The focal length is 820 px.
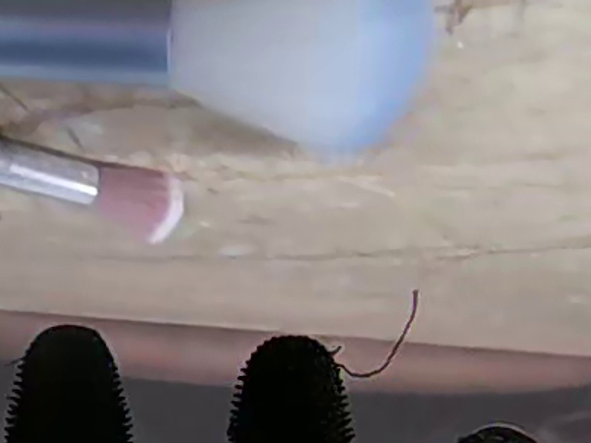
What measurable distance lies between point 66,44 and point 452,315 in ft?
1.007

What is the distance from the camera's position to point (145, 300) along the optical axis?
1.303 ft

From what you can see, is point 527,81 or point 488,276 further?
point 488,276

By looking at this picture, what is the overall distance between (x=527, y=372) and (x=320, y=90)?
1.312ft

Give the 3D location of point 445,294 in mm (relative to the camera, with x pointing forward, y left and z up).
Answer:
(357, -59, -31)

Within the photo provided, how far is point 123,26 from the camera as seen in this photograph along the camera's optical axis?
12.4 centimetres

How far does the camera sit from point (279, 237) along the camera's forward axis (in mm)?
275

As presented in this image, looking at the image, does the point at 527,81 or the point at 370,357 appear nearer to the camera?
the point at 527,81

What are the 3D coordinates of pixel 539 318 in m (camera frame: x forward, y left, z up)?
(0.392, -0.104, -0.045)

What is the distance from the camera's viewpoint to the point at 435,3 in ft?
0.460

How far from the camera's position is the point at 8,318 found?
18.14 inches

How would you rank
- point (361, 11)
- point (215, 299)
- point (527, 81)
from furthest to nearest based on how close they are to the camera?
point (215, 299), point (527, 81), point (361, 11)

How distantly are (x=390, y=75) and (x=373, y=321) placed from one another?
307mm

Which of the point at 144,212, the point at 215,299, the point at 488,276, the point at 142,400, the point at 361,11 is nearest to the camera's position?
the point at 361,11

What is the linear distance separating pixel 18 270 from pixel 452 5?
25.5cm

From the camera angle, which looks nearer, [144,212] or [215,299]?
[144,212]

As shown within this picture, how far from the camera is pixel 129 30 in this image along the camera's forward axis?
12.4cm

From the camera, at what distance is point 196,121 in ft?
0.604

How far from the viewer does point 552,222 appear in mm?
252

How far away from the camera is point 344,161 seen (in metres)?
0.205

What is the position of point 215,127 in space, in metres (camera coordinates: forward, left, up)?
(0.186, 0.018, 0.020)

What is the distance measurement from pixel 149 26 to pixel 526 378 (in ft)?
1.343
